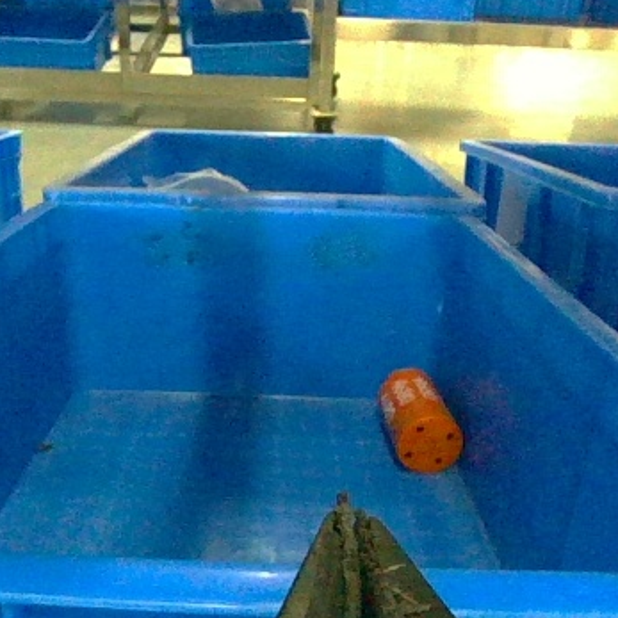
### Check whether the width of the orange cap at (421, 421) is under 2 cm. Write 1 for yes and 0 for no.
0

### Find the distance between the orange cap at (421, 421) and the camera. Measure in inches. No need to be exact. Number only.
19

